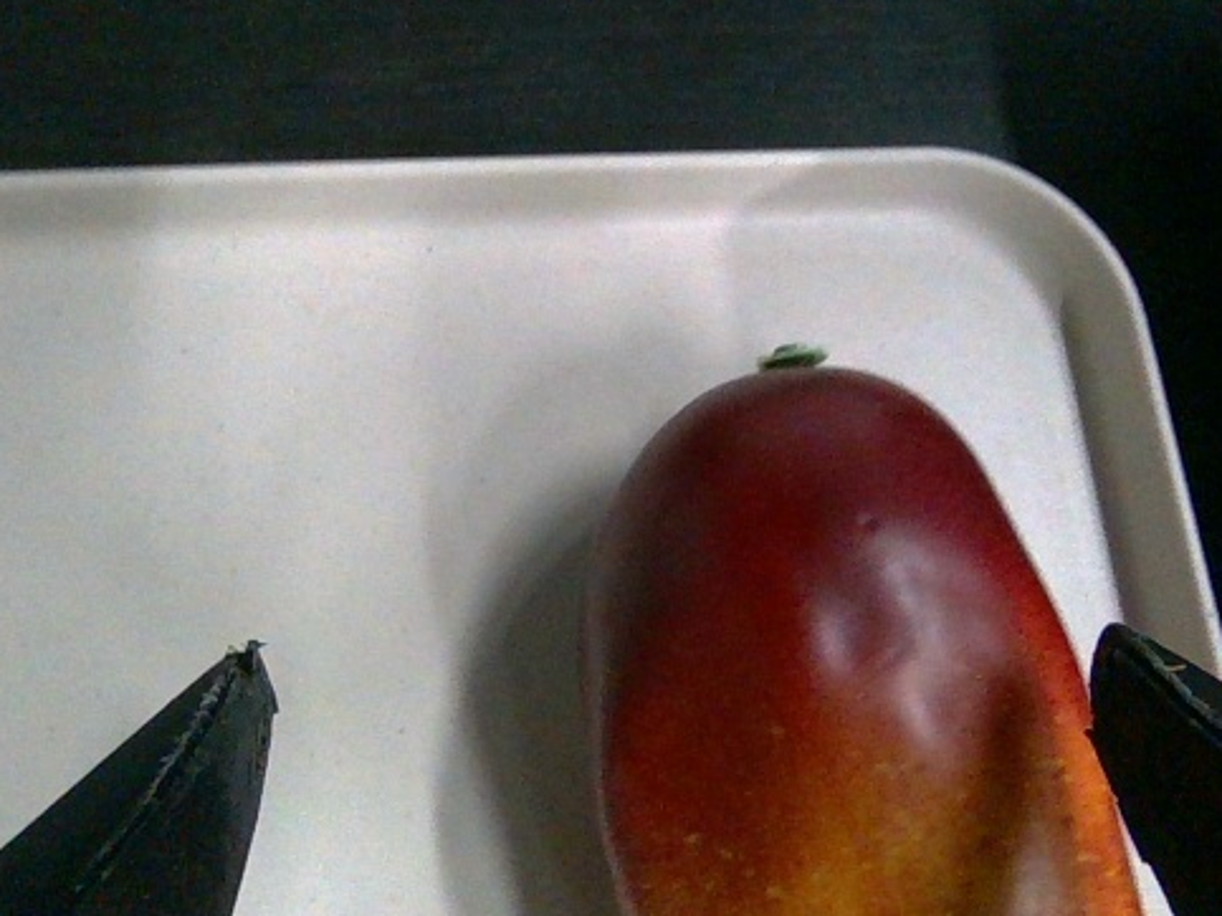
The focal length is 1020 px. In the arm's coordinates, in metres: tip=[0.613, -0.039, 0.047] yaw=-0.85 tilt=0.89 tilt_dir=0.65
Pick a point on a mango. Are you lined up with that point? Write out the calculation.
Mango: pixel (866, 714)
Spot straight below the gripper: (662, 674)
Gap right in the image ≈ 0.019 m
Gap up in the image ≈ -0.005 m
Image right, in the arm's axes = (cos(yaw), sin(yaw)) = (cos(-0.85), sin(-0.85)) = (0.660, -0.751)
Image up, in the arm's axes = (-sin(yaw), cos(yaw)) = (0.751, 0.660)
Move = gap right × image right + gap up × image up = 0.019 × (0.660, -0.751) + (-0.005) × (0.751, 0.660) = (0.009, -0.018) m
Goal = tip + move = (0.613, -0.039) + (0.009, -0.018) = (0.622, -0.057) m
Distance to move = √(0.009² + (-0.018)²) = 0.02012 m
Lined up (within 0.02 m)? 0.02012 ≥ 0.02, so no
